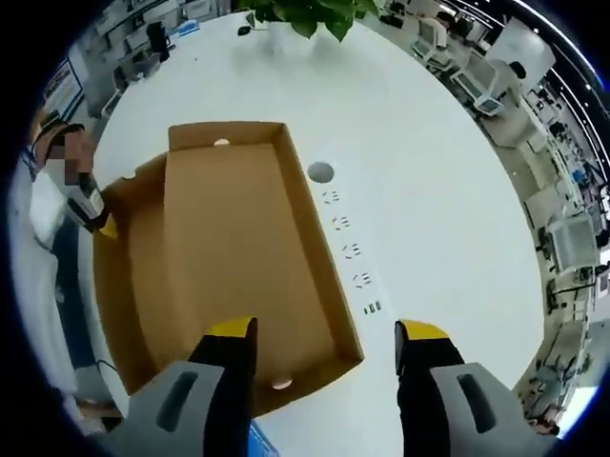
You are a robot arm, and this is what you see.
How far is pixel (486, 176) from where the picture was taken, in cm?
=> I'd estimate 36.9 cm.
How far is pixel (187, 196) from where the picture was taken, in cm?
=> I'd estimate 18.0 cm.
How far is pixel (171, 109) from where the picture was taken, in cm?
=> I'd estimate 31.7 cm.
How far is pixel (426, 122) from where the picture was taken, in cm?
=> I'd estimate 38.3 cm.
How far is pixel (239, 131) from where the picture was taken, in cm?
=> I'd estimate 21.8 cm.
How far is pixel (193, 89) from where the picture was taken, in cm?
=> I'd estimate 34.2 cm.
